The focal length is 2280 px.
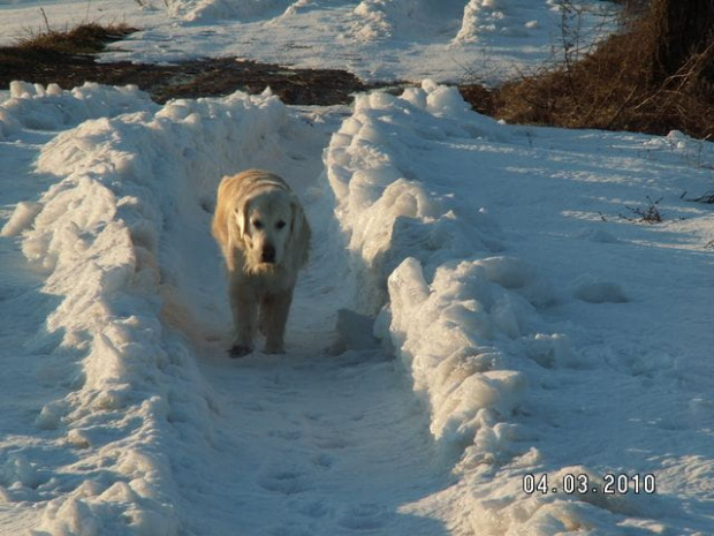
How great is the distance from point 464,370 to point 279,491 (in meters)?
1.29

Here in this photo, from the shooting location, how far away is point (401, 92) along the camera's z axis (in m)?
32.0

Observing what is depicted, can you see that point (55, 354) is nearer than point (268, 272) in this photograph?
Yes

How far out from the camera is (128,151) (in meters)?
20.1

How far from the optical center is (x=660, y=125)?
2530 centimetres

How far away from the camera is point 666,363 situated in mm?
11555

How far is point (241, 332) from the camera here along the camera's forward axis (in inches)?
611

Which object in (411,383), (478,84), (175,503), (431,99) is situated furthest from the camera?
(478,84)

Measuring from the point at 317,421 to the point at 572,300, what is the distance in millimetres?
2433

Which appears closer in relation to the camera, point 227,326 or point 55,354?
point 55,354

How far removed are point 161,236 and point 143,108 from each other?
34.6 feet

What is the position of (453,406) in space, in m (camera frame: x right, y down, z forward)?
(0.44, 0.63, 10.45)

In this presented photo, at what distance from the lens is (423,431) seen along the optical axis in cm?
1111

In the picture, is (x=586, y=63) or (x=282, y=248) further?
(x=586, y=63)

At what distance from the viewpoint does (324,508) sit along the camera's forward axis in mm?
9539

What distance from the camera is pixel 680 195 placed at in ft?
63.0

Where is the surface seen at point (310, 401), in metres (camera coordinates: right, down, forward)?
(-0.27, 0.77, 13.15)

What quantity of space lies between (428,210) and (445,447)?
5.69 m

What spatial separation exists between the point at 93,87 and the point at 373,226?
43.3 ft

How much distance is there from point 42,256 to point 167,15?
26.0 metres

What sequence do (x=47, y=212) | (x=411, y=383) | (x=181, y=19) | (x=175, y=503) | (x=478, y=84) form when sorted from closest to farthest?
(x=175, y=503), (x=411, y=383), (x=47, y=212), (x=478, y=84), (x=181, y=19)

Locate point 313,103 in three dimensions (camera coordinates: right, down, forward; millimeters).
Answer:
(-586, -2235, 31016)

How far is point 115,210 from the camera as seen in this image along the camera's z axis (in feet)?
54.3
